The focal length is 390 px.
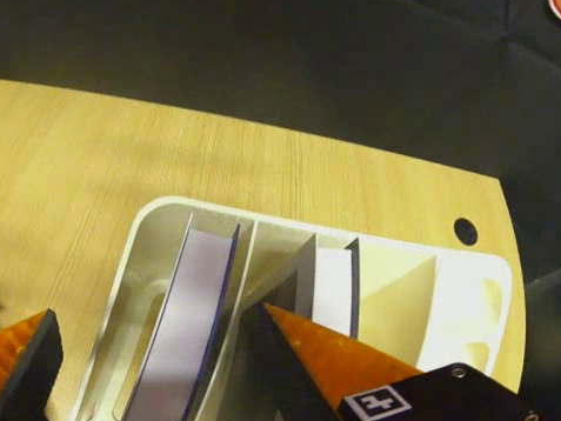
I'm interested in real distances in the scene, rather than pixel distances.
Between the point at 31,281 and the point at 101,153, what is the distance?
229mm

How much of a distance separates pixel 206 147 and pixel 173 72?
130mm

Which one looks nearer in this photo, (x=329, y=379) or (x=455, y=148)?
(x=329, y=379)

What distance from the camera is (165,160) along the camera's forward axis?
498 millimetres

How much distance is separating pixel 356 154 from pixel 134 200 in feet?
1.149

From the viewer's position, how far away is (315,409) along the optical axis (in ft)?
0.309

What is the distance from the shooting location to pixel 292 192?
1.706ft

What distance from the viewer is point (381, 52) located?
40.7 centimetres

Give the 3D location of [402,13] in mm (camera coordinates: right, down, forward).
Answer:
(152, -223, 345)

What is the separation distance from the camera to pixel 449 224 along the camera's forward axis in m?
0.572

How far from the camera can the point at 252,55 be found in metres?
0.434

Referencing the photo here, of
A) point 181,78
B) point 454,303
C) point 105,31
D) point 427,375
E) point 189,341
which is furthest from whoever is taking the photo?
point 181,78

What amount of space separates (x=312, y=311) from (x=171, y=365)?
0.079 m

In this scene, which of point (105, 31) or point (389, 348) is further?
point (105, 31)

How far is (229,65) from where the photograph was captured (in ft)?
1.488

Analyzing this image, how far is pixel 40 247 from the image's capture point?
0.378m

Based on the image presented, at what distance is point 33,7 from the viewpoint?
1.135 feet

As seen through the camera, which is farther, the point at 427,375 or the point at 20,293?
the point at 20,293

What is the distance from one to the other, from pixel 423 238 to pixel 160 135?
427mm

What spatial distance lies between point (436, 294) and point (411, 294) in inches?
1.32

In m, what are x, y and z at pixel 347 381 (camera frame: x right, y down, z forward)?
(0.025, 0.058, 0.105)

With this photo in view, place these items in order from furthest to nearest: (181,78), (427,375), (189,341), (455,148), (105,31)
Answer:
1. (455,148)
2. (181,78)
3. (105,31)
4. (189,341)
5. (427,375)

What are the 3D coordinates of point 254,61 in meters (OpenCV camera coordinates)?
(-0.023, -0.208, 0.443)
